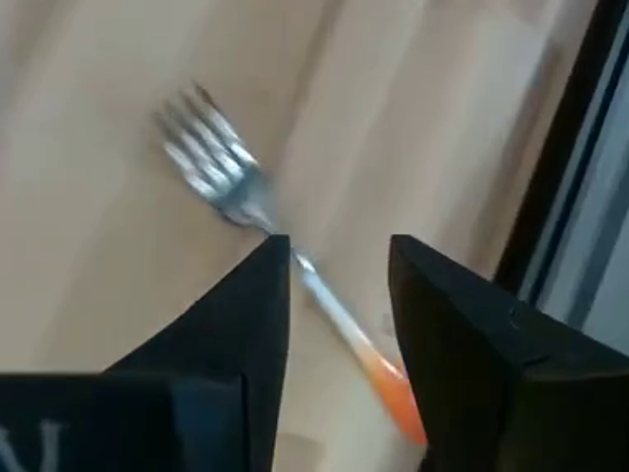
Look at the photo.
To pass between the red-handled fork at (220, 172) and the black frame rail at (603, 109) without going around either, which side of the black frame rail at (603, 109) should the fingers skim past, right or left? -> left
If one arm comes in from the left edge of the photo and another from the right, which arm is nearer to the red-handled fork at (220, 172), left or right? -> left
